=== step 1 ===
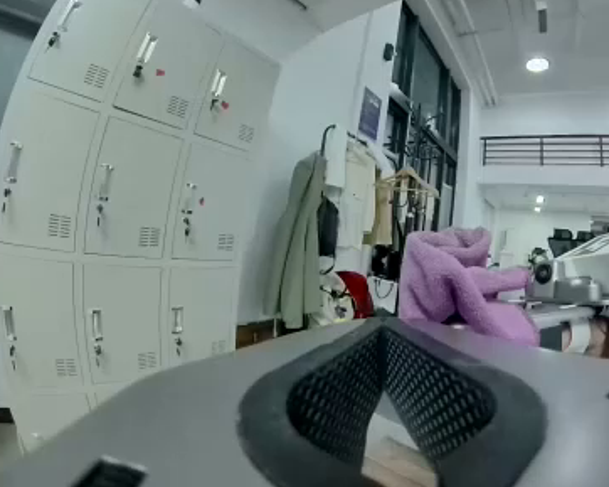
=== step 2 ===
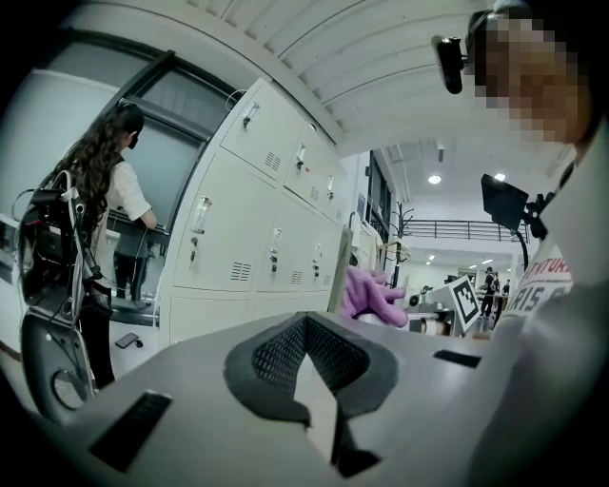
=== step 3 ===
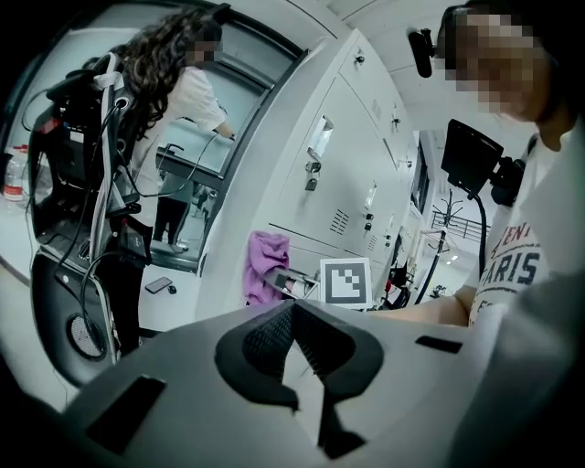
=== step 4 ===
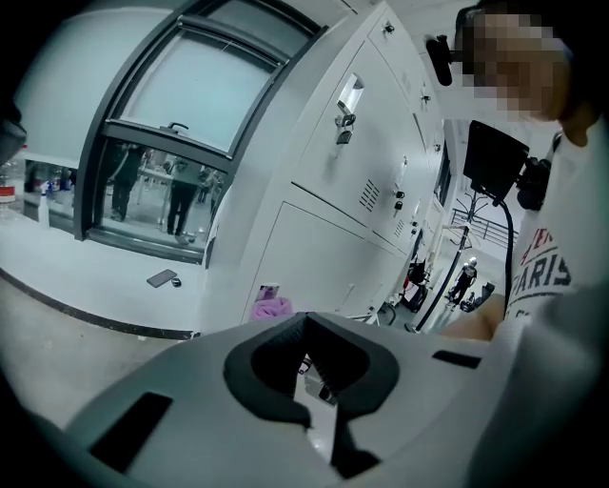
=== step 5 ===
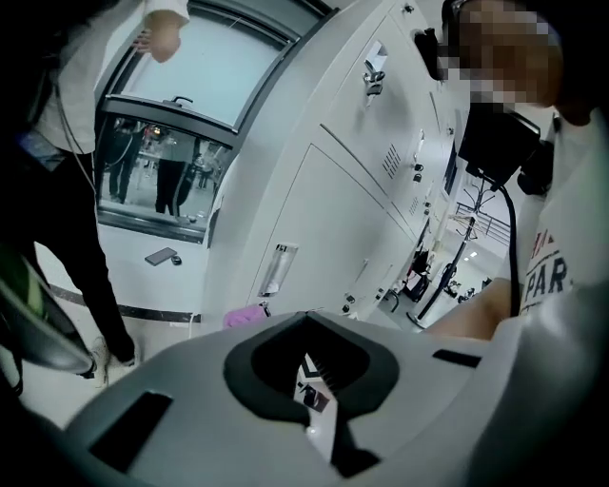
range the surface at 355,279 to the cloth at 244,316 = 1.1 feet.
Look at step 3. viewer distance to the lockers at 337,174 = 1.1 feet.
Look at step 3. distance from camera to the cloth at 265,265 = 0.7 feet.
